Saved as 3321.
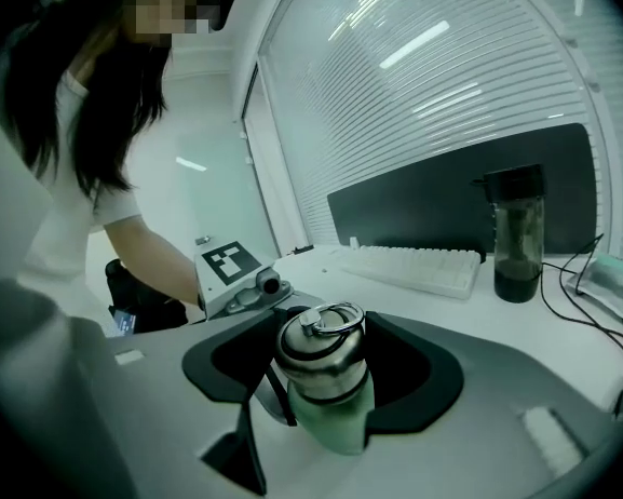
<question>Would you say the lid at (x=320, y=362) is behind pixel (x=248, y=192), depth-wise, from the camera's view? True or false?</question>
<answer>False</answer>
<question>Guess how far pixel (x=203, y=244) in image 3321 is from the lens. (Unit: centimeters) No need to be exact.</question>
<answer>161</answer>
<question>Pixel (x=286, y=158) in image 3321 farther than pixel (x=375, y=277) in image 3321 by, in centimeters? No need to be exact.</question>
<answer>59</answer>
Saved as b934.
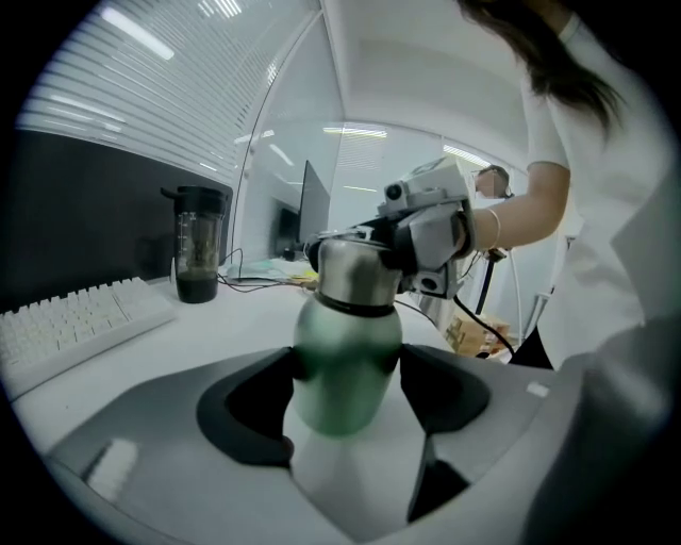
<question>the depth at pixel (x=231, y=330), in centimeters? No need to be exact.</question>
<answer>18</answer>
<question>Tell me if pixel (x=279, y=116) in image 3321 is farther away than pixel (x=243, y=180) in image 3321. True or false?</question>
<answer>False</answer>
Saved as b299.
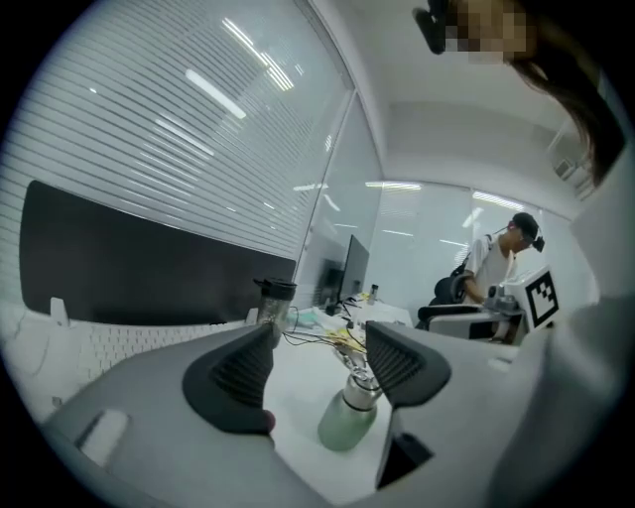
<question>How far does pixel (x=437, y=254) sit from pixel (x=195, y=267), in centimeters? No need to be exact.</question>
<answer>199</answer>
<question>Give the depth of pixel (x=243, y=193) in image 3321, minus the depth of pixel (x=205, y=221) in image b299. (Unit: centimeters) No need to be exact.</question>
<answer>137</answer>
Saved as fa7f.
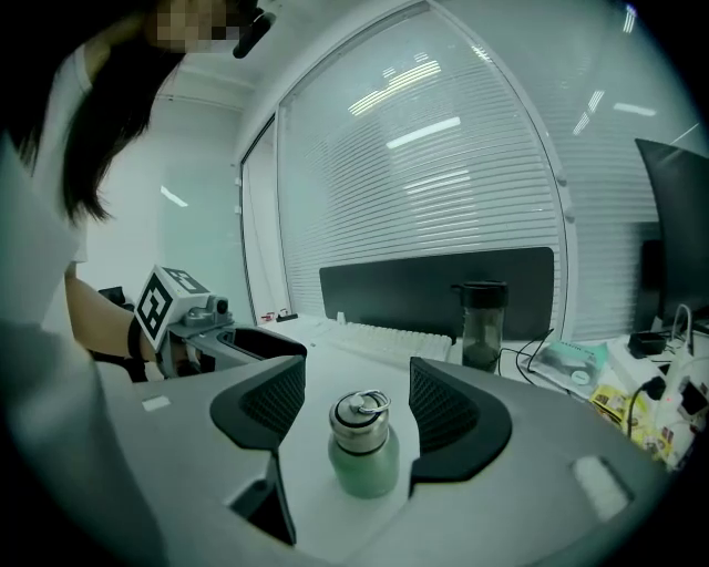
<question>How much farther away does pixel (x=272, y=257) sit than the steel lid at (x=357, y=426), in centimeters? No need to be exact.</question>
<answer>133</answer>
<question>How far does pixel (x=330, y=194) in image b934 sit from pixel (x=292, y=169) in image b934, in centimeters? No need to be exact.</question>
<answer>93</answer>
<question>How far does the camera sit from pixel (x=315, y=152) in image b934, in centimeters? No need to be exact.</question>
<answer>101</answer>
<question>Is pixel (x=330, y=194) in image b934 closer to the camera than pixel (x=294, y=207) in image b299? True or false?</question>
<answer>False</answer>
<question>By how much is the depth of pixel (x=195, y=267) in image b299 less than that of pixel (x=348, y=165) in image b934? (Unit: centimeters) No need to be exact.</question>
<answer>129</answer>
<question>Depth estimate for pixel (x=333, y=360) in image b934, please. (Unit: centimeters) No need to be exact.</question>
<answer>9</answer>
